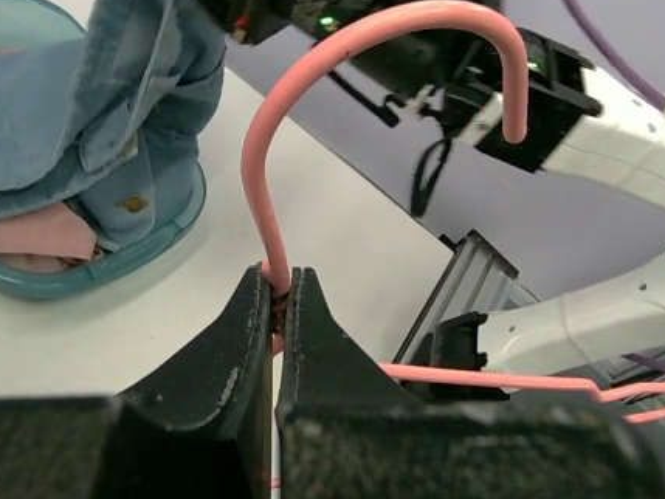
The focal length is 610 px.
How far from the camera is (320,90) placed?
0.897 metres

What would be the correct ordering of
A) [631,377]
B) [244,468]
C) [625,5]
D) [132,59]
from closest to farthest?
1. [244,468]
2. [132,59]
3. [625,5]
4. [631,377]

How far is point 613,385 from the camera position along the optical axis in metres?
0.887

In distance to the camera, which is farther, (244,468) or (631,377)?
(631,377)

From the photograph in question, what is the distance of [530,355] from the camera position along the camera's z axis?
0.548 meters

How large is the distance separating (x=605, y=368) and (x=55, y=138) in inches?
30.95

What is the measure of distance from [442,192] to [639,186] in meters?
0.520

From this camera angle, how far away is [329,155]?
88.2 centimetres

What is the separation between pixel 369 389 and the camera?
0.079 metres

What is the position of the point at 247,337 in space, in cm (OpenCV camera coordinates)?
(-1.4, 1.4, 9.9)

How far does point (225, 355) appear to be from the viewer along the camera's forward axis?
0.301ft

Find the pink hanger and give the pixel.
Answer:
[405,14]

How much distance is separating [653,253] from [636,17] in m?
0.314

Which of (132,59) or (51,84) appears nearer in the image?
(132,59)

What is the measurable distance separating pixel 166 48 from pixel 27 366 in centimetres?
30.7

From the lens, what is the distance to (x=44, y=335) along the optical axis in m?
0.559

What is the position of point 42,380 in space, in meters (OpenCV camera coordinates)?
(-0.258, 0.117, 0.538)

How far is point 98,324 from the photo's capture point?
0.590 meters
